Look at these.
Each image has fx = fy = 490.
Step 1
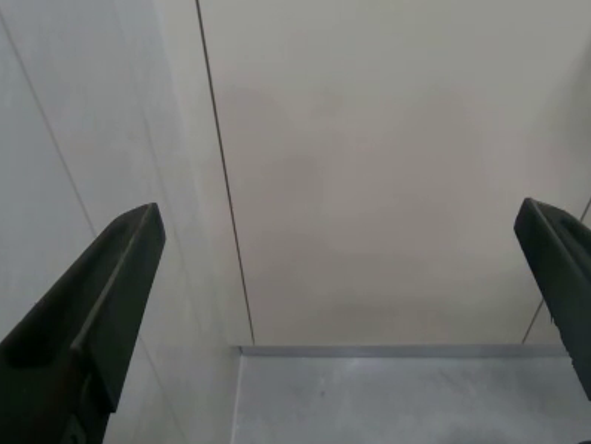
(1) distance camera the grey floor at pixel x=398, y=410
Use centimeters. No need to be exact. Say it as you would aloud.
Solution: Seventy-three centimetres.
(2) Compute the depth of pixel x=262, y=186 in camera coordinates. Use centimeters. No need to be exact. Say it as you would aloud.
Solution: Forty-nine centimetres.
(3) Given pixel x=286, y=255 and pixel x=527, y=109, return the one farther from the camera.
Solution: Pixel x=286, y=255.
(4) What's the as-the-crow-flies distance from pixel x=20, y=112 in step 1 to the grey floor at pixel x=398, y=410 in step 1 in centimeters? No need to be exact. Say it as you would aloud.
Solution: Sixty-nine centimetres.
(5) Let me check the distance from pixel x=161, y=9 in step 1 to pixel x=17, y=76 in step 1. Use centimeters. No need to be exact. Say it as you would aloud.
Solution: Twenty-one centimetres.
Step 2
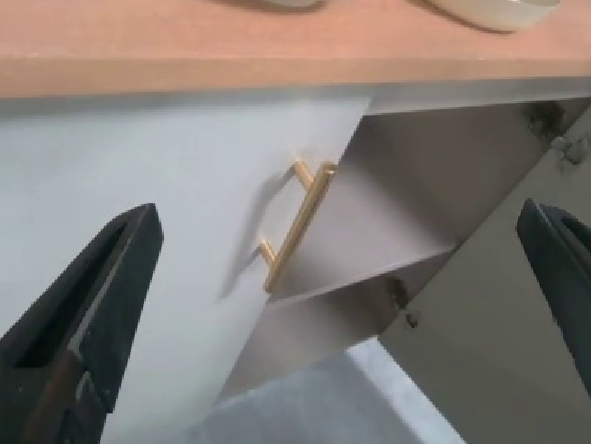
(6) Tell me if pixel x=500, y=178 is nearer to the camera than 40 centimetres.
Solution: No.
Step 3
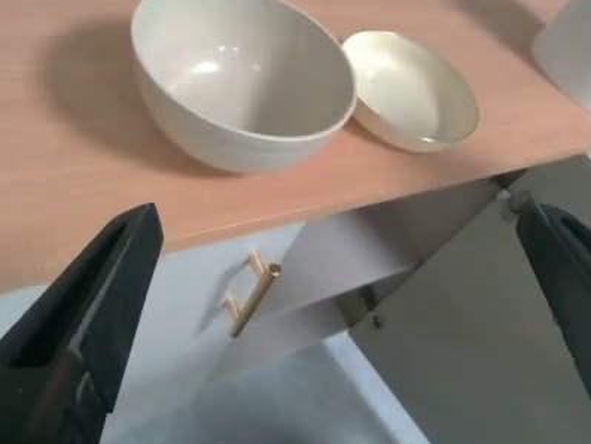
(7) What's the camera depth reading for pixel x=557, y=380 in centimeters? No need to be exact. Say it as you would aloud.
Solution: Sixty-nine centimetres.
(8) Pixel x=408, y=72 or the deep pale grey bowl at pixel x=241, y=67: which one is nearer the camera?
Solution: The deep pale grey bowl at pixel x=241, y=67.
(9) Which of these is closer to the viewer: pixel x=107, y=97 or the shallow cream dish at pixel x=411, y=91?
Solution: Pixel x=107, y=97.
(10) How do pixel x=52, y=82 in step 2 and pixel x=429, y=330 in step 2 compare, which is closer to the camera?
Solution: Pixel x=52, y=82 in step 2.
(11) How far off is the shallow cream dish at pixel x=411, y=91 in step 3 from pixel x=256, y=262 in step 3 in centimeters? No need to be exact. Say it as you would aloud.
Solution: Twenty-two centimetres.
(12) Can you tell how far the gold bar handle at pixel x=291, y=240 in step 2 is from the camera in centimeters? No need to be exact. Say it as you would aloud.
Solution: Thirty-seven centimetres.
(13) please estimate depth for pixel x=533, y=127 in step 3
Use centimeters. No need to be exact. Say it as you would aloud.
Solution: Fifty-two centimetres.
